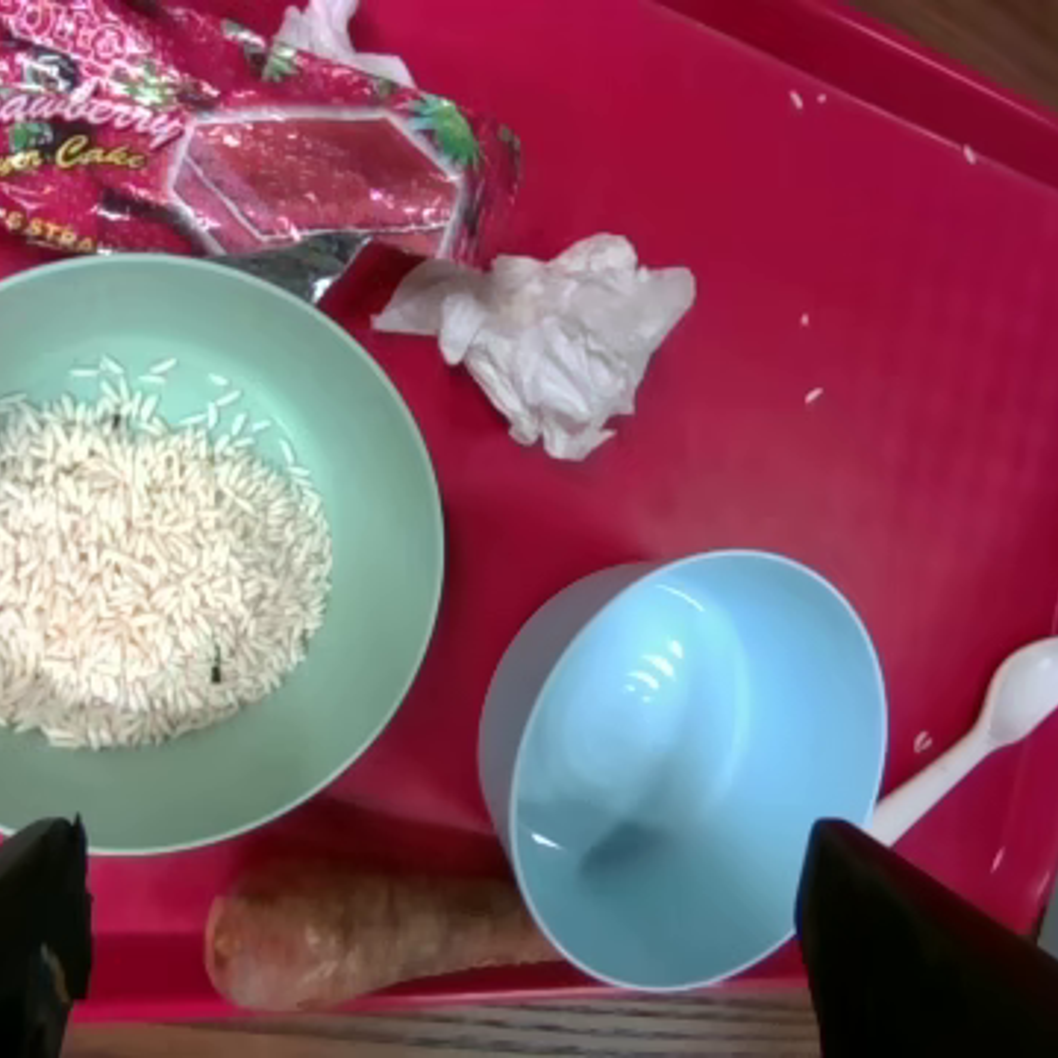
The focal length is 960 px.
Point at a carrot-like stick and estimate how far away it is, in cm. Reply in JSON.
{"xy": [321, 930], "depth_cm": 22.2}
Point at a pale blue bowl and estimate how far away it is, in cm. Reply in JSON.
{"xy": [689, 700], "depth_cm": 29.5}
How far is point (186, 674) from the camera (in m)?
0.219
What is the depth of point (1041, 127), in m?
0.308
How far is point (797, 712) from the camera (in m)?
0.291
